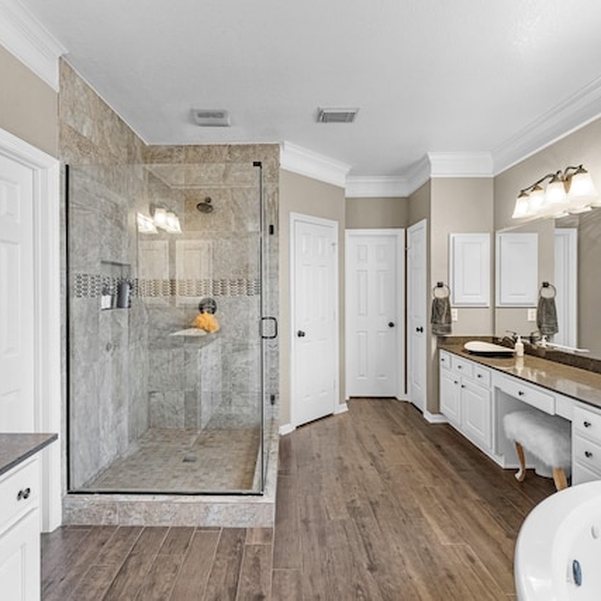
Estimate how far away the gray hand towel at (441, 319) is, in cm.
425.8
